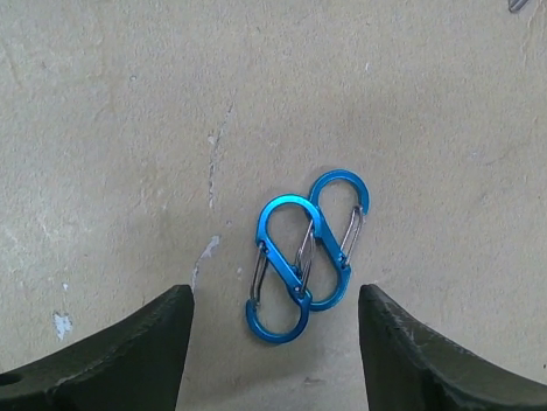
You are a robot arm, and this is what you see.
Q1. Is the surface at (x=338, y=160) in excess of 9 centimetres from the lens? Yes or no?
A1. Yes.

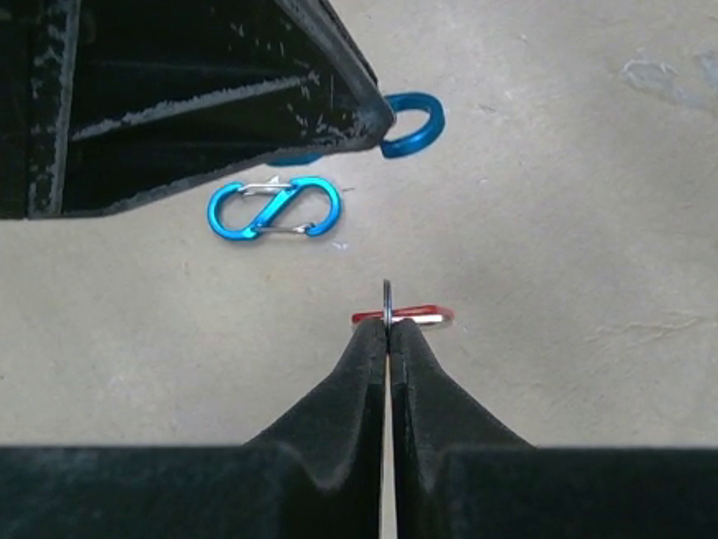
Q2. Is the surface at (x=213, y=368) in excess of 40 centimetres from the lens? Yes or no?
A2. No.

